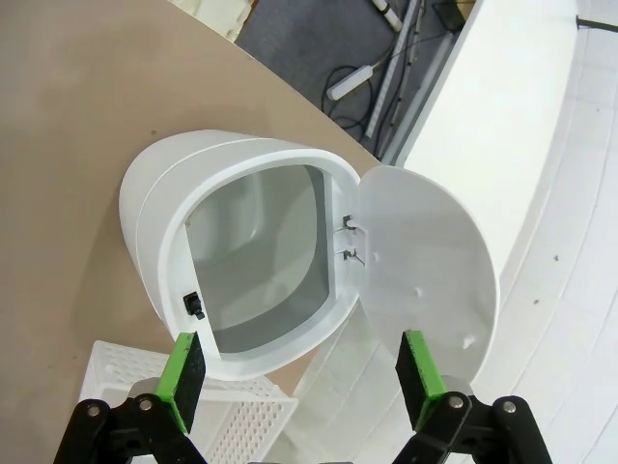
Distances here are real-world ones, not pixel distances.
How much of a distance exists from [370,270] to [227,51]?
0.208m

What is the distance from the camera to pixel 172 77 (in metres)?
0.238

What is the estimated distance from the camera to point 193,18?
229 millimetres

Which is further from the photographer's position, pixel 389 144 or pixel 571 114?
pixel 389 144

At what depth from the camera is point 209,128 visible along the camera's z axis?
272mm

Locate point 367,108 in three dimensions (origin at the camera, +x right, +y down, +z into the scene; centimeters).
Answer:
(27.7, -61.6, 157.4)

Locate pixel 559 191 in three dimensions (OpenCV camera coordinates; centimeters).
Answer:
(91.5, -17.1, 104.5)

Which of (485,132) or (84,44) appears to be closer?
(84,44)

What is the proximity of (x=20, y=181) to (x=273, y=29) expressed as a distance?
48.29 inches

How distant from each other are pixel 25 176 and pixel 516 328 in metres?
1.297

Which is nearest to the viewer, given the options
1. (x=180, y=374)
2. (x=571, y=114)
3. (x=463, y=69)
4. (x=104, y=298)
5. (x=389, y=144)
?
(x=180, y=374)

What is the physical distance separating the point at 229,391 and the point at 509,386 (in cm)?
109.7

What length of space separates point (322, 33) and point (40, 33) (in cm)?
135.1

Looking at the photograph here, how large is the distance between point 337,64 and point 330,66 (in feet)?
0.133

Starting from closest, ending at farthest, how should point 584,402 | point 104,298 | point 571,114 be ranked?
1. point 104,298
2. point 584,402
3. point 571,114

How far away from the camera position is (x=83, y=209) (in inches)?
8.99

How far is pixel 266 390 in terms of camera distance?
12.80 inches

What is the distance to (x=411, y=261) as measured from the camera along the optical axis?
167mm

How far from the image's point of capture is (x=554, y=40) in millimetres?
704

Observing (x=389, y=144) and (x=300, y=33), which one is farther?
(x=389, y=144)

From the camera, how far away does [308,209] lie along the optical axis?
258mm

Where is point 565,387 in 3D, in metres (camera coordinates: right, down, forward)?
(0.828, 0.478, 0.843)

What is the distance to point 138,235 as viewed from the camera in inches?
6.83
